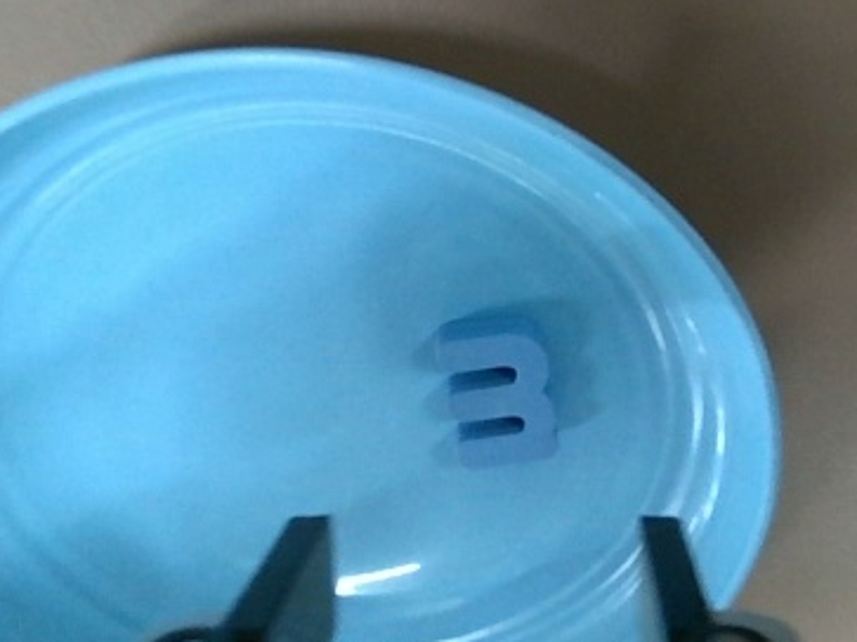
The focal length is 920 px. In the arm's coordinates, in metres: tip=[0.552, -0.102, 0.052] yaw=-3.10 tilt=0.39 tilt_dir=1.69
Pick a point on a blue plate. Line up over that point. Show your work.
Blue plate: pixel (133, 336)
Spot straight below the gripper: (486, 403)
Error right in the picture ≈ -0.075 m
Error up in the picture ≈ 0.019 m
Picture right, in the arm's axes = (cos(yaw), sin(yaw)) = (cos(-3.10), sin(-3.10)) = (-0.999, -0.042)
Picture up, in the arm's axes = (-sin(yaw), cos(yaw)) = (0.042, -0.999)
Move = error right · picture right + error up · picture up = -0.075 · (-0.999, -0.042) + 0.019 · (0.042, -0.999) = (0.076, -0.016) m
New position = tip + move = (0.552, -0.102) + (0.076, -0.016) = (0.628, -0.118) m
Length of the move = √(0.076² + (-0.016)²) = 0.078 m
Lined up already (within 0.02 m)? 0.078 ≥ 0.02, so no
